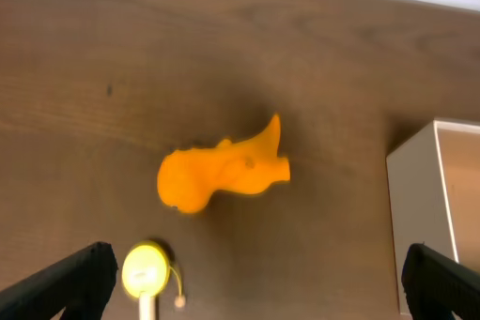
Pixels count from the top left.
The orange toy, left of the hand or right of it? left
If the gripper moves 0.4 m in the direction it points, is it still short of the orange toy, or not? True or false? False.
